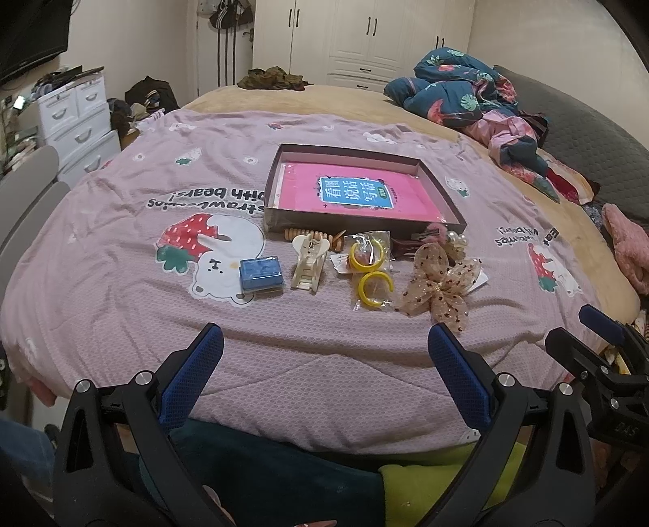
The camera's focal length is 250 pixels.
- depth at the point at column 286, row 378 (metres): 0.202
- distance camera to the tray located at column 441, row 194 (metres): 0.420
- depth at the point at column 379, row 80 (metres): 2.189
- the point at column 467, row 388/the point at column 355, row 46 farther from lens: point at column 355, row 46
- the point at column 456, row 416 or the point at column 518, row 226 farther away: point at column 518, row 226
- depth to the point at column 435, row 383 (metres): 0.210
